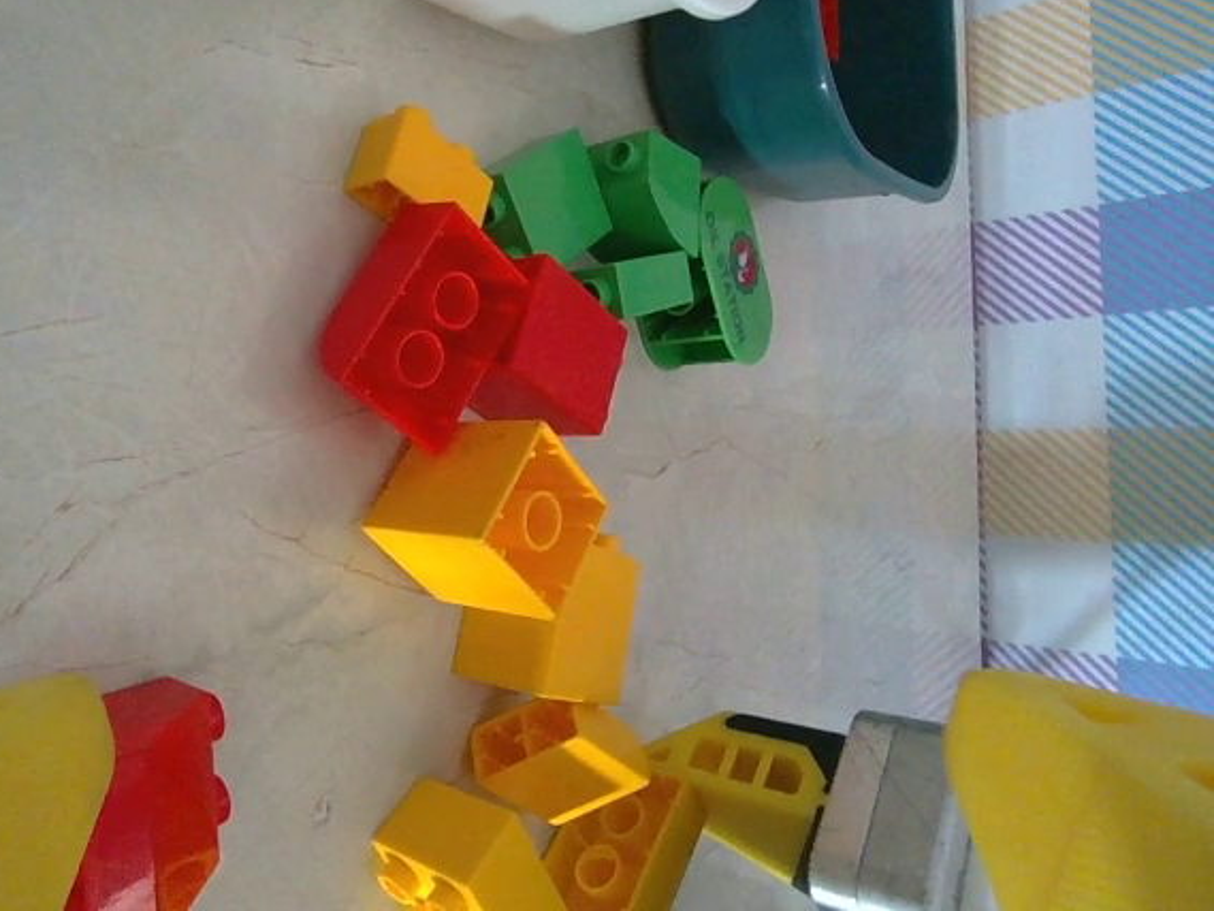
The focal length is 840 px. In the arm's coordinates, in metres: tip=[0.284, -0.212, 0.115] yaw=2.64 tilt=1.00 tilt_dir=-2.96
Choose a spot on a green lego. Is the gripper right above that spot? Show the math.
Green lego: at (547, 208)
Spot straight below the gripper: (121, 631)
Gap right in the picture ≈ 0.101 m
Gap up in the picture ≈ 0.102 m
Picture right, in the arm's axes = (cos(yaw), sin(yaw)) = (cos(2.64), sin(2.64)) = (-0.877, 0.481)
Picture up, in the arm's axes = (-sin(yaw), cos(yaw)) = (-0.481, -0.877)
Move = gap right × picture right + gap up × picture up = 0.101 × (-0.877, 0.481) + 0.102 × (-0.481, -0.877) = (-0.138, -0.041) m
Goal = tip + move = (0.284, -0.212) + (-0.138, -0.041) = (0.146, -0.253) m
Distance to move = √((-0.138)² + (-0.041)²) = 0.144 m
Lined up (within 0.02 m)? 0.144 ≥ 0.02, so no
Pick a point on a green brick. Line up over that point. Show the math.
Green brick: at (647, 173)
Spot straight below the gripper: (121, 631)
Gap right in the picture ≈ 0.126 m
Gap up in the picture ≈ 0.115 m
Picture right, in the arm's axes = (cos(yaw), sin(yaw)) = (cos(2.64), sin(2.64)) = (-0.877, 0.481)
Picture up, in the arm's axes = (-sin(yaw), cos(yaw)) = (-0.481, -0.877)
Move = gap right × picture right + gap up × picture up = 0.126 × (-0.877, 0.481) + 0.115 × (-0.481, -0.877) = (-0.166, -0.040) m
Goal = tip + move = (0.284, -0.212) + (-0.166, -0.040) = (0.118, -0.252) m
Distance to move = √((-0.166)² + (-0.040)²) = 0.171 m
Already lined up (within 0.02 m)? 0.171 ≥ 0.02, so no
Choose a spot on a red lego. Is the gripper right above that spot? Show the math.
Red lego: at (553, 376)
Spot straight below the gripper: (121, 631)
Gap right in the picture ≈ 0.085 m
Gap up in the picture ≈ 0.053 m
Picture right, in the arm's axes = (cos(yaw), sin(yaw)) = (cos(2.64), sin(2.64)) = (-0.877, 0.481)
Picture up, in the arm's axes = (-sin(yaw), cos(yaw)) = (-0.481, -0.877)
Move = gap right × picture right + gap up × picture up = 0.085 × (-0.877, 0.481) + 0.053 × (-0.481, -0.877) = (-0.100, -0.006) m
Goal = tip + move = (0.284, -0.212) + (-0.100, -0.006) = (0.184, -0.218) m
Distance to move = √((-0.100)² + (-0.006)²) = 0.100 m
Lined up (within 0.02 m)? 0.100 ≥ 0.02, so no
